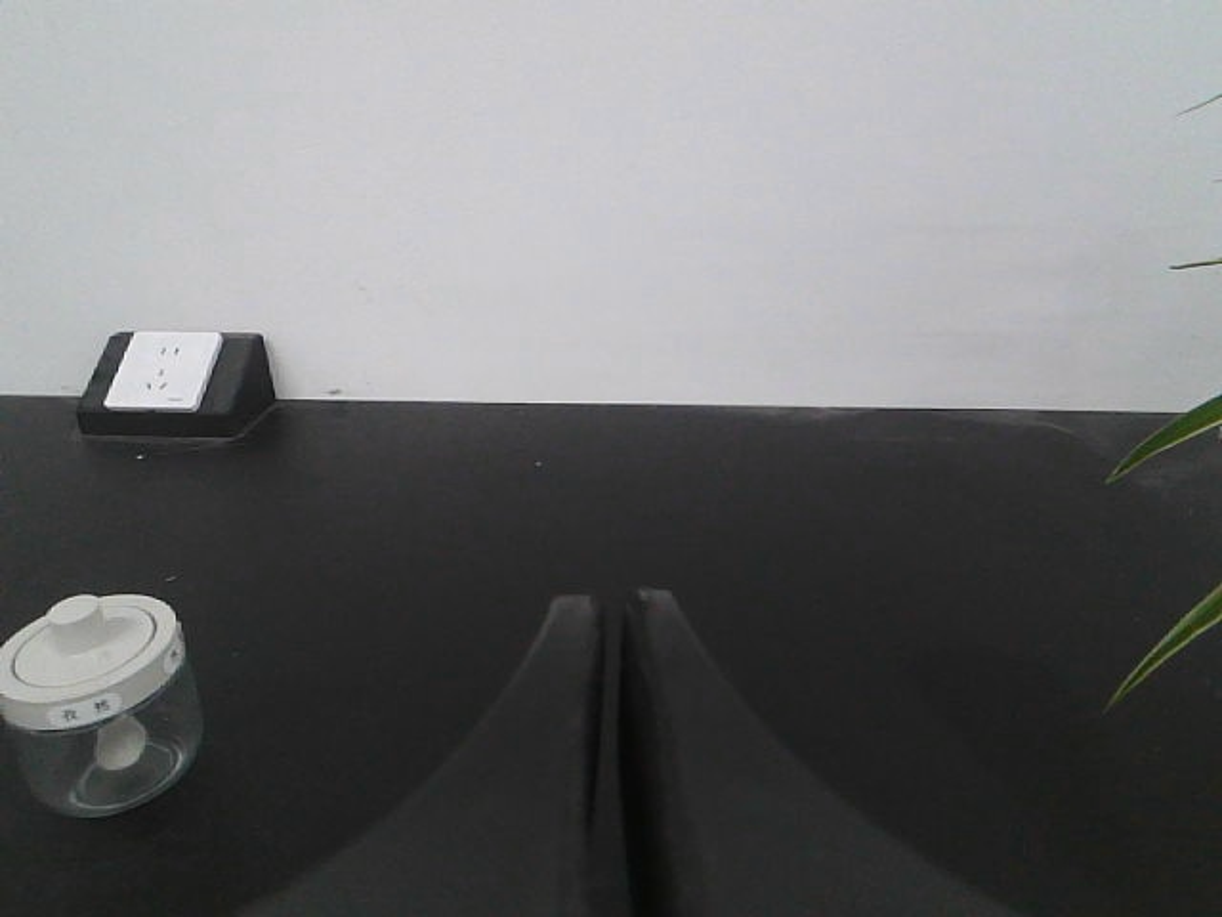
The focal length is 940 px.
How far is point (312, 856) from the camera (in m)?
0.434
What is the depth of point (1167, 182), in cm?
77.7
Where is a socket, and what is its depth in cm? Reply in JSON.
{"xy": [168, 379], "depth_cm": 86.3}
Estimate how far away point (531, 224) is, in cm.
83.3
